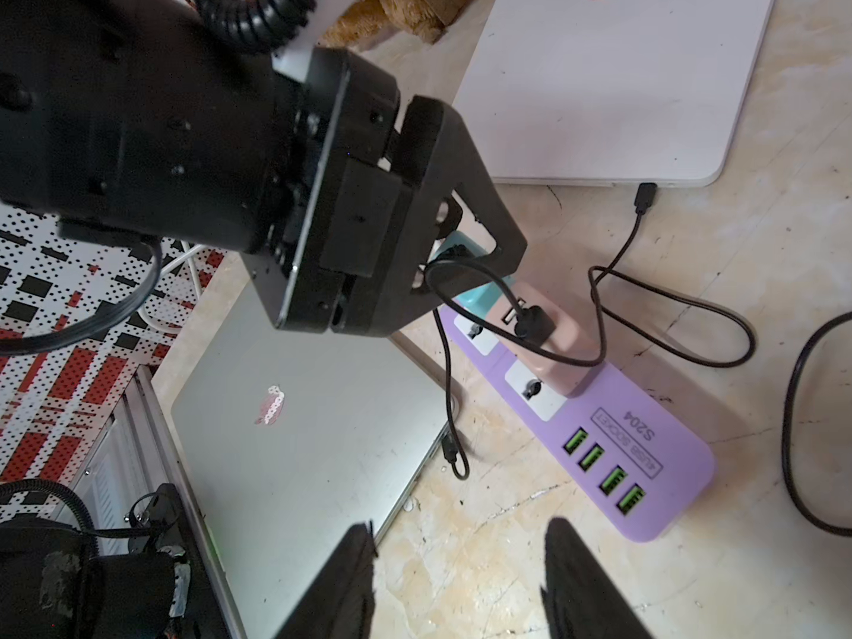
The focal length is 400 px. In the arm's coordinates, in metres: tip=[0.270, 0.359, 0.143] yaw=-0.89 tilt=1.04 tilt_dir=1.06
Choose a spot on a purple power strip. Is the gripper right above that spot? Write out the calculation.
Purple power strip: at (665, 459)
Going straight down, the gripper lands at: (595, 551)
Offset right in the picture ≈ 0.041 m
Offset up in the picture ≈ 0.033 m
Picture right, in the arm's axes = (cos(yaw), sin(yaw)) = (cos(-0.89), sin(-0.89)) = (0.629, -0.777)
Picture up, in the arm's axes = (-sin(yaw), cos(yaw)) = (0.777, 0.629)
Move = offset right × picture right + offset up × picture up = 0.041 × (0.629, -0.777) + 0.033 × (0.777, 0.629) = (0.051, -0.011) m
New position = tip + move = (0.270, 0.359) + (0.051, -0.011) = (0.321, 0.348) m
Length of the move = √(0.051² + (-0.011)²) = 0.052 m
Lined up (within 0.02 m)? 0.052 ≥ 0.02, so no
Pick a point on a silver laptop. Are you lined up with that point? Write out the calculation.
Silver laptop: at (309, 419)
Going straight down, the gripper lands at: (595, 551)
Offset right in the picture ≈ -0.205 m
Offset up in the picture ≈ 0.084 m
Picture right, in the arm's axes = (cos(yaw), sin(yaw)) = (cos(-0.89), sin(-0.89)) = (0.629, -0.777)
Picture up, in the arm's axes = (-sin(yaw), cos(yaw)) = (0.777, 0.629)
Move = offset right × picture right + offset up × picture up = -0.205 × (0.629, -0.777) + 0.084 × (0.777, 0.629) = (-0.064, 0.212) m
New position = tip + move = (0.270, 0.359) + (-0.064, 0.212) = (0.206, 0.571) m
Length of the move = √((-0.064)² + 0.212²) = 0.221 m
Lined up (within 0.02 m)? 0.221 ≥ 0.02, so no
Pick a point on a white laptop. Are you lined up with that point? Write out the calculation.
White laptop: at (601, 92)
Going straight down, the gripper lands at: (595, 551)
Offset right in the picture ≈ 0.048 m
Offset up in the picture ≈ 0.248 m
Picture right, in the arm's axes = (cos(yaw), sin(yaw)) = (cos(-0.89), sin(-0.89)) = (0.629, -0.777)
Picture up, in the arm's axes = (-sin(yaw), cos(yaw)) = (0.777, 0.629)
Move = offset right × picture right + offset up × picture up = 0.048 × (0.629, -0.777) + 0.248 × (0.777, 0.629) = (0.223, 0.119) m
New position = tip + move = (0.270, 0.359) + (0.223, 0.119) = (0.493, 0.478) m
Length of the move = √(0.223² + 0.119²) = 0.253 m
Lined up (within 0.02 m)? 0.253 ≥ 0.02, so no
